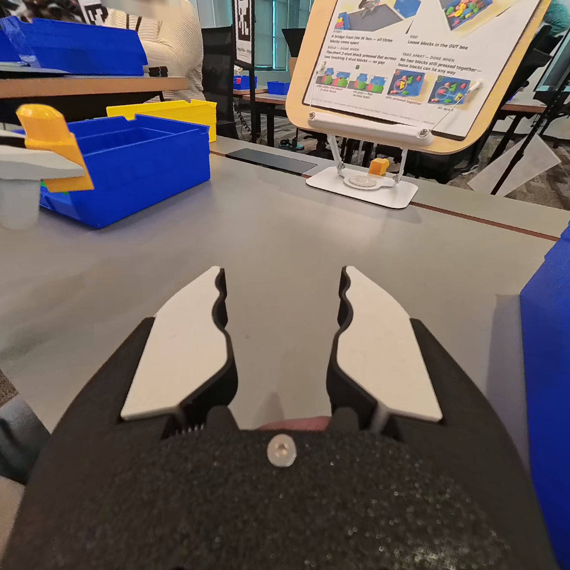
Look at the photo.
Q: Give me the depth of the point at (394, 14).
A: 37.3 centimetres from the camera.
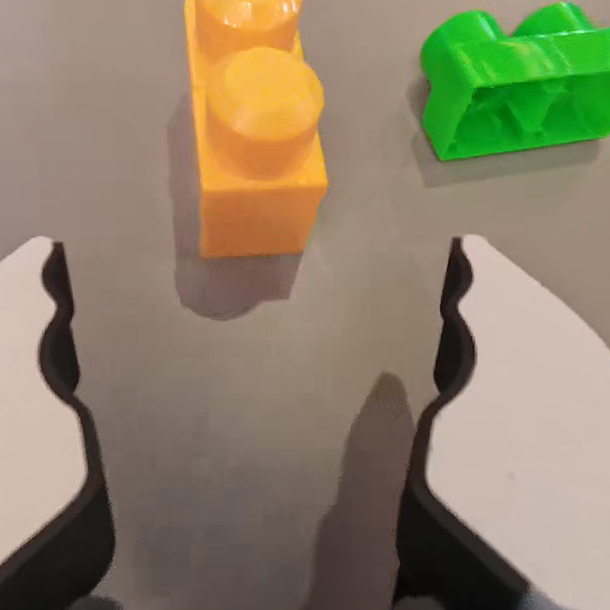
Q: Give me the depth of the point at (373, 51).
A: 21.9 centimetres from the camera.
